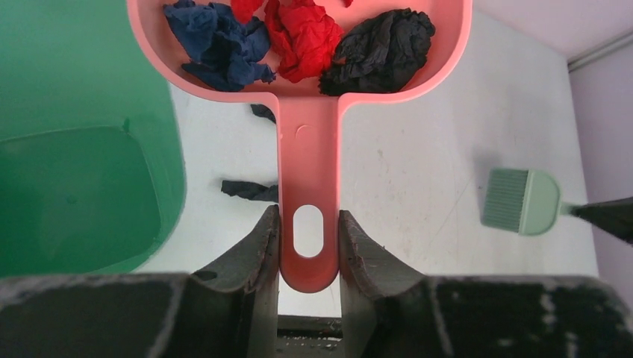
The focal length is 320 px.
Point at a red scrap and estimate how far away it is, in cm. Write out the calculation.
Position in the image: (303, 33)
Edge pixels: (272, 44), (340, 27)
Span in pixels = √((340 − 272)² + (44 − 27)²) = 70 px
Actual span ≈ 3.2 cm
Depth = focal length × actual span ÷ span in pixels = 320 × 3.2 ÷ 70 = 14.6 cm
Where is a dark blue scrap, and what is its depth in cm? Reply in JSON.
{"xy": [220, 45], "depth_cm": 14.2}
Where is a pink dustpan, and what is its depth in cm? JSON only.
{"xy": [308, 148], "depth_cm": 13.2}
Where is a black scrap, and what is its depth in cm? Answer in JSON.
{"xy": [381, 48], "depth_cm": 14.7}
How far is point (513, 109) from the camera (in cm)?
73.5
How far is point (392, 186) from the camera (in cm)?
54.7
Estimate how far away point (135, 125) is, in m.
0.383
